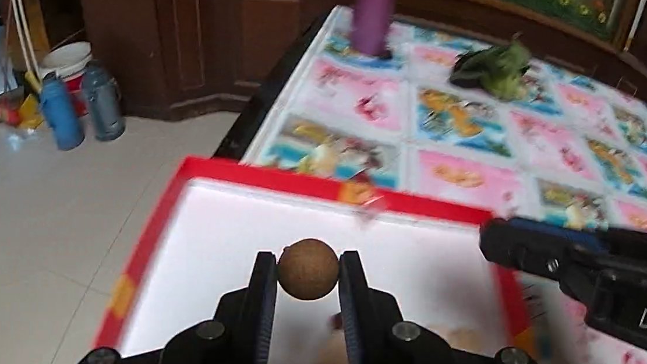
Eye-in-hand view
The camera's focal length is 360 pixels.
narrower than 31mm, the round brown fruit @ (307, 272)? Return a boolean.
True
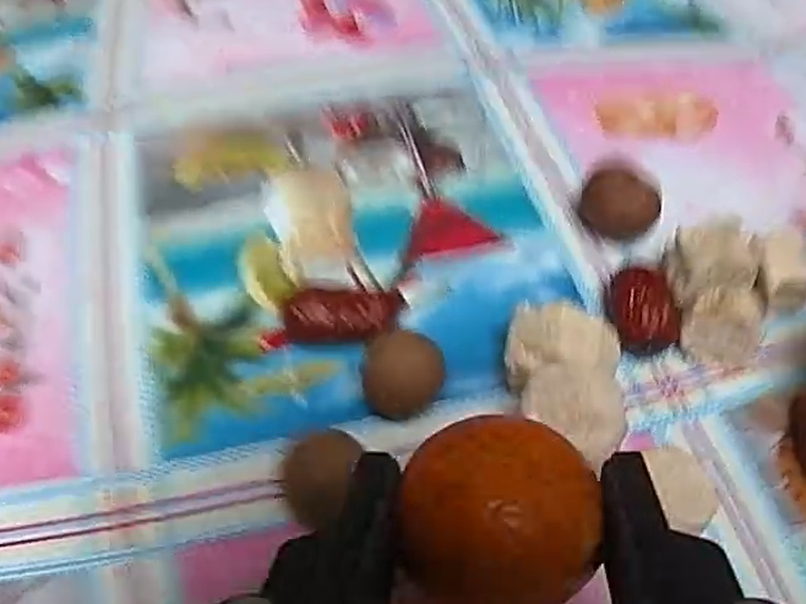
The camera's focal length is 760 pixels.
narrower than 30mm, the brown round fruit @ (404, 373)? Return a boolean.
True
